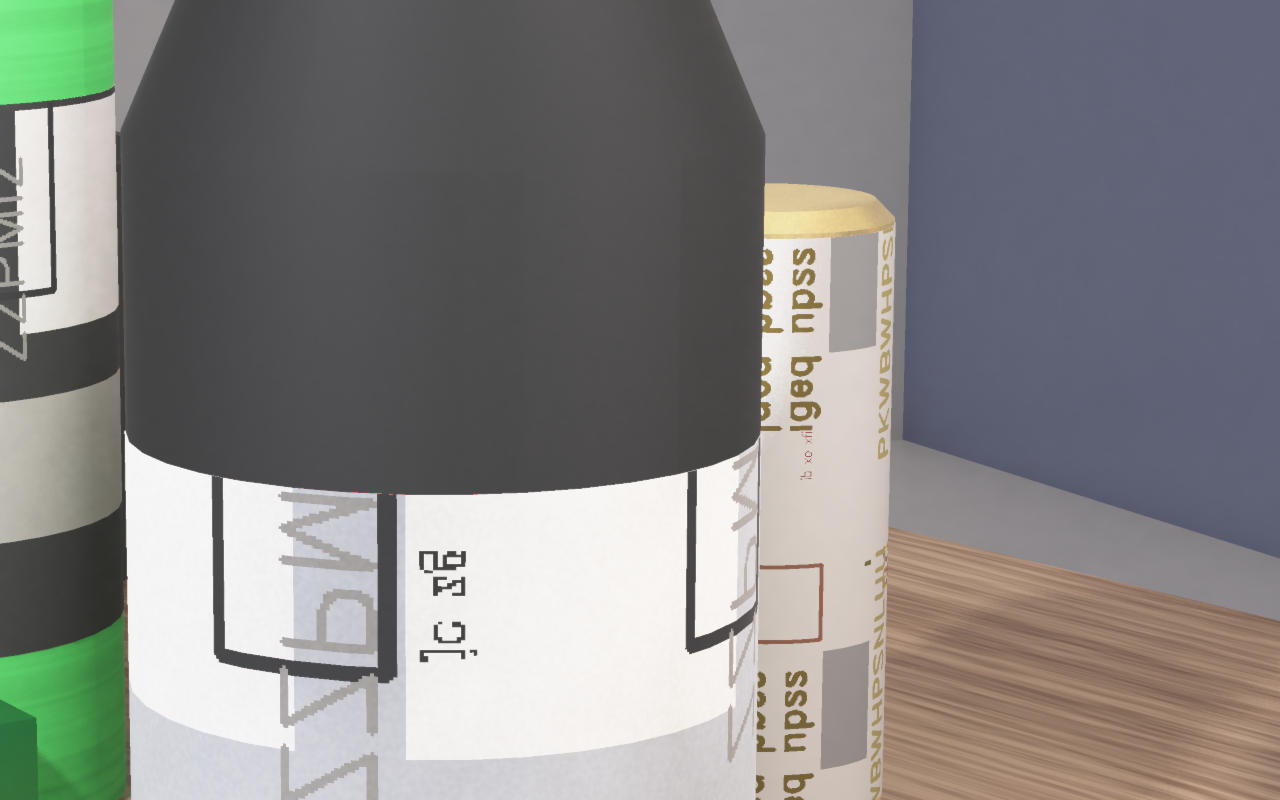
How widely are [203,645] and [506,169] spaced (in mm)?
66

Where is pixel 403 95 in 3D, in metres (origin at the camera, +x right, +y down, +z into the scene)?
(-0.026, -0.033, 0.391)

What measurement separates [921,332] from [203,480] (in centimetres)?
453.2

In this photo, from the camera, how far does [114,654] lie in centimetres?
77.9

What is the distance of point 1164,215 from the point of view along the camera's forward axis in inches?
174.59

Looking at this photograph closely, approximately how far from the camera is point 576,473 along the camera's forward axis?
0.400m

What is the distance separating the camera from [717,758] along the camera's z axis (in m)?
0.422

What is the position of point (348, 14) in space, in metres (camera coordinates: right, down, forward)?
(-0.032, -0.042, 0.394)

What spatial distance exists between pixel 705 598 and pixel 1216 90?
3.991 metres

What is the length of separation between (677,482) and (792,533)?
1.117 feet

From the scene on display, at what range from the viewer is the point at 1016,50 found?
4.671 meters

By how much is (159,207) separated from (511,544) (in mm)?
55

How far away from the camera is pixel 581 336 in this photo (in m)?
0.397

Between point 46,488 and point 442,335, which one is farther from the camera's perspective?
point 46,488

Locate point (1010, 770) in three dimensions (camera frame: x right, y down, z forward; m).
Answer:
(0.084, 0.084, 0.815)

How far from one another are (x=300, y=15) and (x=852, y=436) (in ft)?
1.198

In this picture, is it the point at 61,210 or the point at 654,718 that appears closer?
the point at 654,718

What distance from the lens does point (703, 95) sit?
1.338ft

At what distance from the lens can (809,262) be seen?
737mm

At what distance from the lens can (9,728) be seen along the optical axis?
71.2 cm
